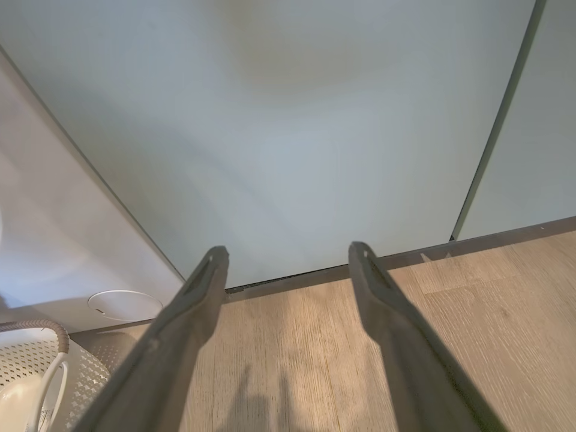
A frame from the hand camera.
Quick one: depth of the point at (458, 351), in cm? Roughly 43.5 cm.
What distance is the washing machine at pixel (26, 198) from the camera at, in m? The camera is 0.293 m from the washing machine at pixel (26, 198).
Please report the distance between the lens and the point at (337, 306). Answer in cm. Roughly 51.6 cm.
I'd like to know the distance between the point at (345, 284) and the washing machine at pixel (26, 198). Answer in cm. Estimated: 47.3 cm.
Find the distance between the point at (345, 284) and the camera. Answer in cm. The point at (345, 284) sits about 54.1 cm away.
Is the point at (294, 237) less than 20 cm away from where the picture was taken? no
